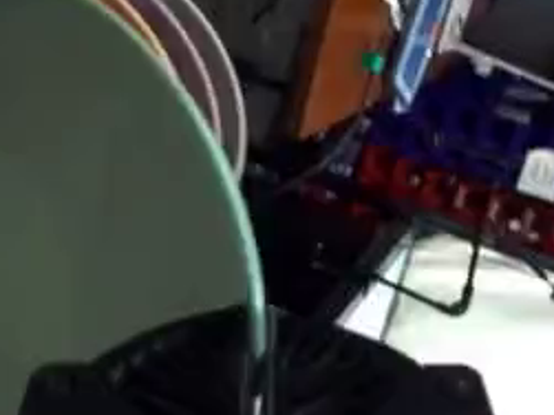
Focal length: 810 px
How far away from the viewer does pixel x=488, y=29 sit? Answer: About 2716 millimeters
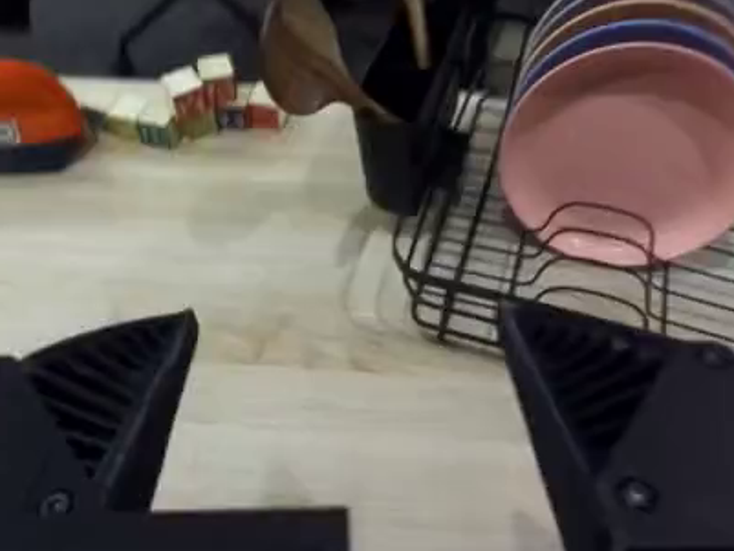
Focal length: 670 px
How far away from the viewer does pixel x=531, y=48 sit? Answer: About 525 millimeters
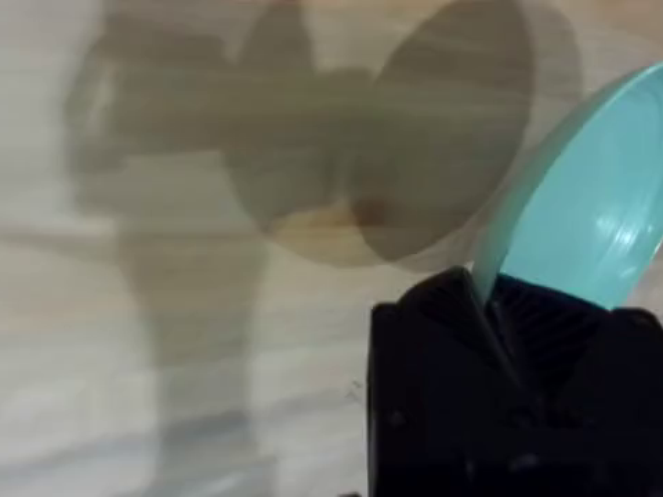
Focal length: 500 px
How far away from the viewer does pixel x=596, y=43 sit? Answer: About 304 millimeters
